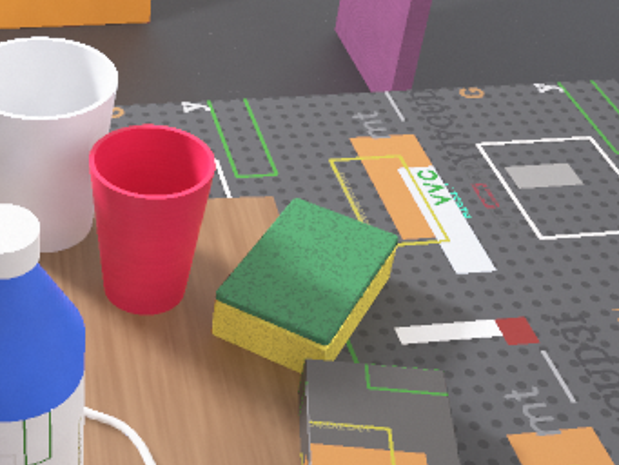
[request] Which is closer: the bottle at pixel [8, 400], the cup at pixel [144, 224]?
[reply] bottle
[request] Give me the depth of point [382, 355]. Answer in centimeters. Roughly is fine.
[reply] 66
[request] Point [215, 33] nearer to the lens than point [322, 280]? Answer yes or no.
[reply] no
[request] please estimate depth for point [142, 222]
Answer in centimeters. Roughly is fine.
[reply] 60
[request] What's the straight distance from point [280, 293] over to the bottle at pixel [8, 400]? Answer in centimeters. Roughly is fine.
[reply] 23
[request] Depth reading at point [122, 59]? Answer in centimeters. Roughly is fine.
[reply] 233
